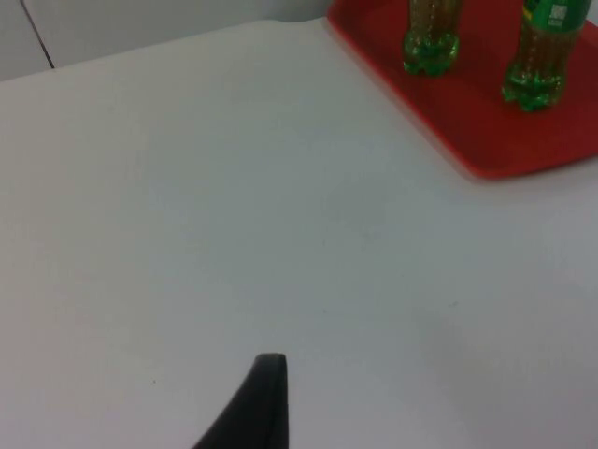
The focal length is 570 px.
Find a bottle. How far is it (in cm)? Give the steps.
Location: (431, 42)
Endpoints: (405, 34), (458, 38)
Apparent size = √((458 − 405)² + (38 − 34)²) = 53 px
Physical size ≈ 5.7 cm
Depth = focal length × physical size / apparent size = 570 × 5.7 / 53 = 61.3 cm
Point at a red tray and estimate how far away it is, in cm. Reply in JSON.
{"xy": [499, 140], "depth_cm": 56.8}
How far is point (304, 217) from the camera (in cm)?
52.4
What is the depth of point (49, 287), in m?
0.490
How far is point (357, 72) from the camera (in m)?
0.661
